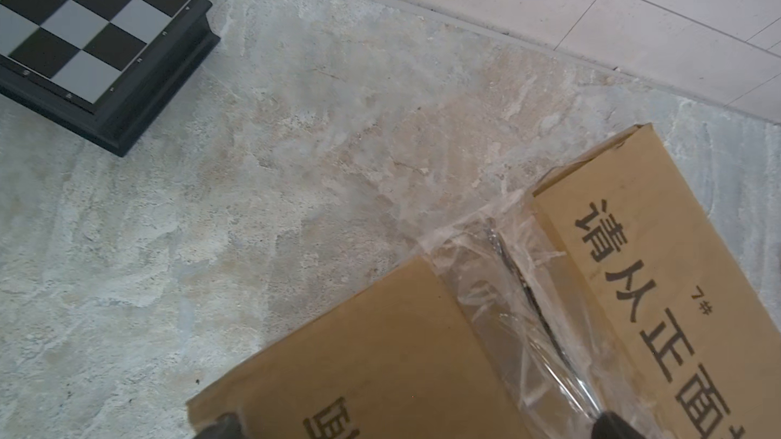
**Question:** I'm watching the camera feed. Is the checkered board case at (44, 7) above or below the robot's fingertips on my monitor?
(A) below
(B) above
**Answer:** (B)

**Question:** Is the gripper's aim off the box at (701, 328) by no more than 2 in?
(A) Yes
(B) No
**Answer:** (B)

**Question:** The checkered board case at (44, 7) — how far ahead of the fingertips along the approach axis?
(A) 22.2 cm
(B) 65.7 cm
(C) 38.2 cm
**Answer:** (A)

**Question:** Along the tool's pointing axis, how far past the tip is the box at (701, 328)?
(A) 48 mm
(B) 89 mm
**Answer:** (A)

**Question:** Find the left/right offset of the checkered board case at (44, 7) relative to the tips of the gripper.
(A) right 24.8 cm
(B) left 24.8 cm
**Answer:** (B)

